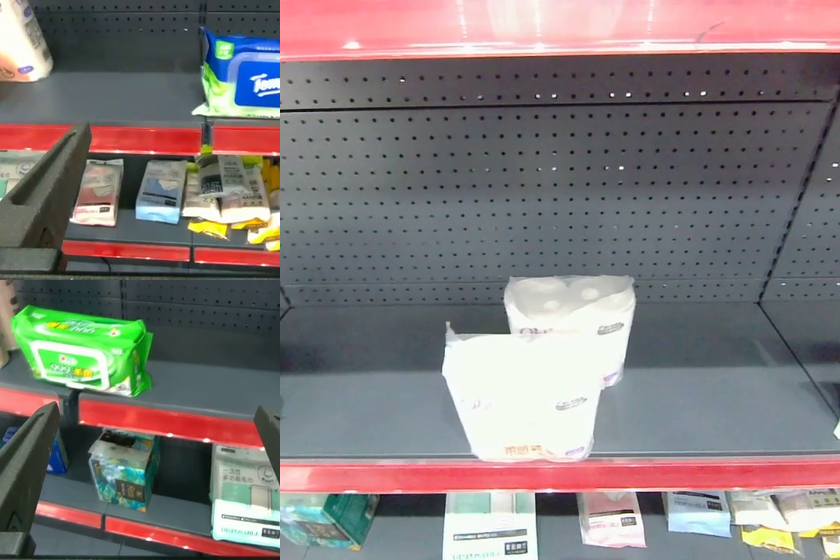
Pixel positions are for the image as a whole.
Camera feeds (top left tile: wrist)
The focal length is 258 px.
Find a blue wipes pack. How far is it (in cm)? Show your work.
Position in the image: (274, 74)
Endpoints: (271, 117), (277, 39)
Size in the image = √((277 − 271)² + (117 − 39)²) = 78 px
Real size ≈ 9.8 cm
Distance from the camera = focal length × real size / size in the image = 258 × 9.8 / 78 = 32.4 cm
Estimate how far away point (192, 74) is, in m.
0.464
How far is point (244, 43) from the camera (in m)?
0.316
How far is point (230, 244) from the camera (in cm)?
65.8
